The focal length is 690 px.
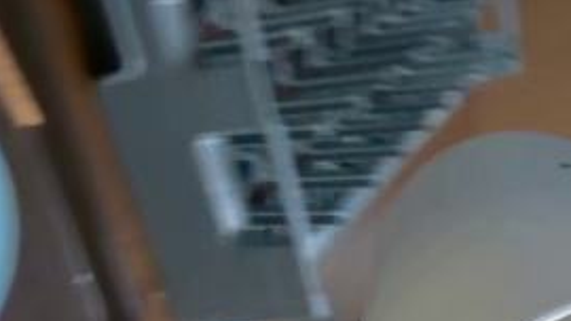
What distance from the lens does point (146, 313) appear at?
15.26 inches

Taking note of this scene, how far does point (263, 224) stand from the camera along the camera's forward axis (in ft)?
1.16

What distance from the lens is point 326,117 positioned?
1.794 ft

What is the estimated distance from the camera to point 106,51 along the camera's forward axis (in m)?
0.36

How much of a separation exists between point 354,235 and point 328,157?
0.342ft

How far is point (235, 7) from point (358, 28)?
291mm

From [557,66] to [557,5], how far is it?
0.08 meters

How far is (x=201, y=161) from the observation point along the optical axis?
13.84 inches

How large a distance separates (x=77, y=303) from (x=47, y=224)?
0.04 metres

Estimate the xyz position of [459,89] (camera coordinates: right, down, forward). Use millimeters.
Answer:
(173, -69, 672)

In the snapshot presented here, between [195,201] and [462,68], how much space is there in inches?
16.80

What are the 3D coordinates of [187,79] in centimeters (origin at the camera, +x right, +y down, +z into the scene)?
(-4.6, -3.8, 33.7)

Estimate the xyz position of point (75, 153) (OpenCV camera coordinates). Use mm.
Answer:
(-103, -3, 350)

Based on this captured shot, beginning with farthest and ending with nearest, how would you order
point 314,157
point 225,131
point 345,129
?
point 345,129 > point 314,157 > point 225,131

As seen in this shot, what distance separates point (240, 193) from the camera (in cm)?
35.7

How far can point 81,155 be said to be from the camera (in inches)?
13.87

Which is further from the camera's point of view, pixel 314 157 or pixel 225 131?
pixel 314 157

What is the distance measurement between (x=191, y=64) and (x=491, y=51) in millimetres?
510

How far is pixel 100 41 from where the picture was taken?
0.36 m

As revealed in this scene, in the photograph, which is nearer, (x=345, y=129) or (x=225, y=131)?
(x=225, y=131)

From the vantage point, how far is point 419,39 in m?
0.66

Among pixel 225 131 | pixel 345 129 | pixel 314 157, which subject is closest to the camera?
pixel 225 131
